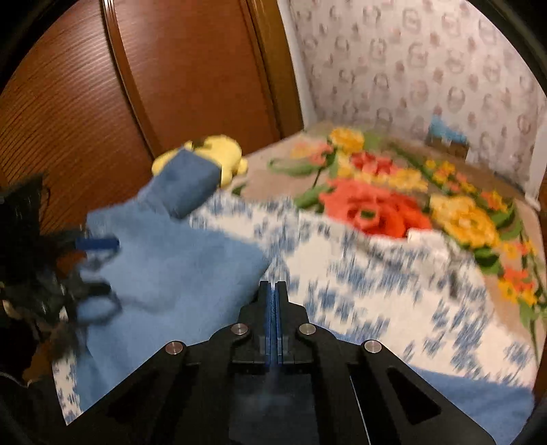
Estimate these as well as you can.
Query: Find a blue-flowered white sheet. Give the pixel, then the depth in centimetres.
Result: 376,294, 16.4 centimetres
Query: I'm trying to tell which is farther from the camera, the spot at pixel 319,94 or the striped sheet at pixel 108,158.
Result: Not in frame
